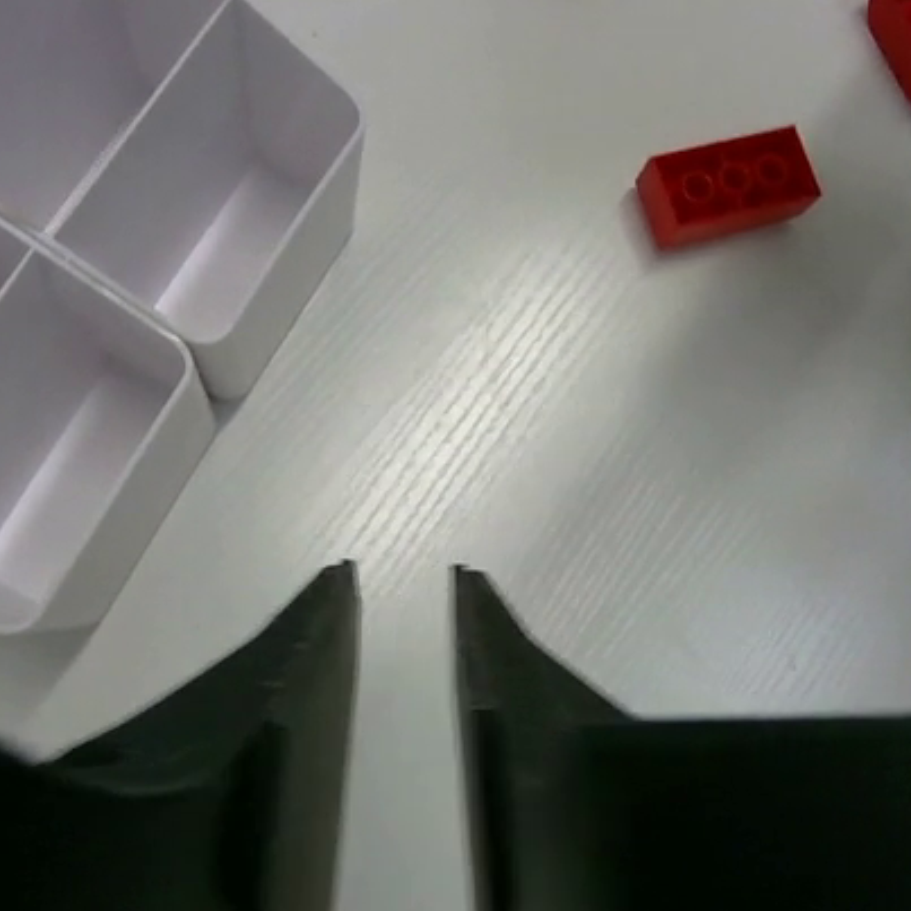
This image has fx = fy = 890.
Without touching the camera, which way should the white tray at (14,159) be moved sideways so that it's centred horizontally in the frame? right
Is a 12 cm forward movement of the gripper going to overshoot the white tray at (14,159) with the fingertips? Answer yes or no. no
